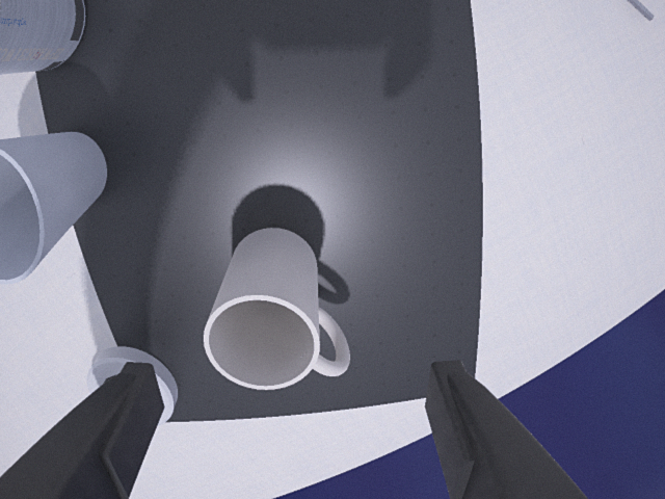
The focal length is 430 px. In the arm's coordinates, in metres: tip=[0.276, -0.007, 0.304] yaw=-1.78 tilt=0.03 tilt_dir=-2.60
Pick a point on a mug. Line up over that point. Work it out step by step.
Mug: at (266, 327)
Spot straight below the gripper: (302, 191)
Error right in the picture: about -0.029 m
Error up in the picture: about -0.092 m
Picture right, in the arm's axes = (cos(yaw), sin(yaw)) = (cos(-1.78), sin(-1.78)) = (-0.208, -0.978)
Picture up, in the arm's axes = (-sin(yaw), cos(yaw)) = (0.978, -0.208)
Move = error right * picture right + error up * picture up = -0.029 * (-0.208, -0.978) + (-0.092) * (0.978, -0.208) = (-0.084, 0.047) m
Goal = tip + move = (0.276, -0.007) + (-0.084, 0.047) = (0.192, 0.040) m
Distance to move = sqrt((-0.084)^2 + 0.047^2) = 0.096 m
Lined up to begin with (within 0.02 m)? 0.096 >= 0.02, so no
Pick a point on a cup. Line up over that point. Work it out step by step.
Cup: at (5, 205)
Spot straight below the gripper: (302, 191)
Error right in the picture: about -0.212 m
Error up in the picture: about 0.018 m, after correcting for the viewing angle (in raw pixels, the point is below the landing spot)
Picture right, in the arm's axes = (cos(yaw), sin(yaw)) = (cos(-1.78), sin(-1.78)) = (-0.208, -0.978)
Picture up, in the arm's axes = (-sin(yaw), cos(yaw)) = (0.978, -0.208)
Move = error right * picture right + error up * picture up = -0.212 * (-0.208, -0.978) + 0.018 * (0.978, -0.208) = (0.062, 0.204) m
Goal = tip + move = (0.276, -0.007) + (0.062, 0.204) = (0.338, 0.197) m
Distance to move = sqrt(0.062^2 + 0.204^2) = 0.213 m
Lined up to begin with (within 0.02 m)? 0.213 >= 0.02, so no
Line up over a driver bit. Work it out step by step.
Driver bit: at (642, 9)
Spot straight below the gripper: (302, 191)
Error right in the picture: about 0.280 m
Error up in the picture: about 0.162 m
Picture right, in the arm's axes = (cos(yaw), sin(yaw)) = (cos(-1.78), sin(-1.78)) = (-0.208, -0.978)
Picture up, in the arm's axes = (-sin(yaw), cos(yaw)) = (0.978, -0.208)
Move = error right * picture right + error up * picture up = 0.280 * (-0.208, -0.978) + 0.162 * (0.978, -0.208) = (0.100, -0.308) m
Goal = tip + move = (0.276, -0.007) + (0.100, -0.308) = (0.376, -0.315) m
Distance to move = sqrt(0.100^2 + (-0.308)^2) = 0.324 m
Lined up to begin with (within 0.02 m)? 0.324 >= 0.02, so no
